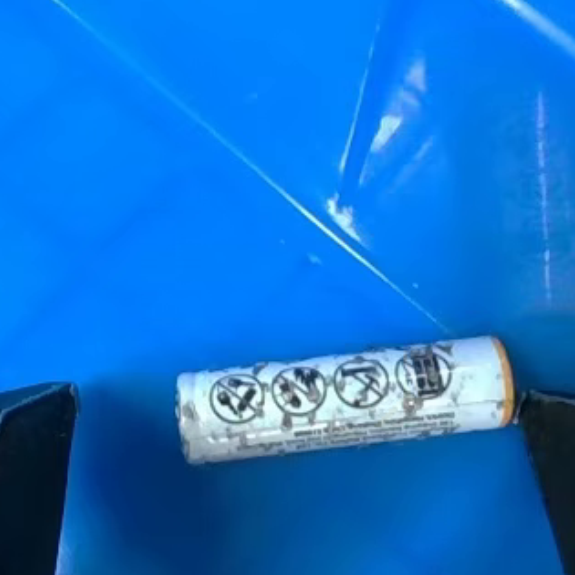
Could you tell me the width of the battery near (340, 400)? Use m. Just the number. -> 0.012
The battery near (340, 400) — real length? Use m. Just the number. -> 0.046
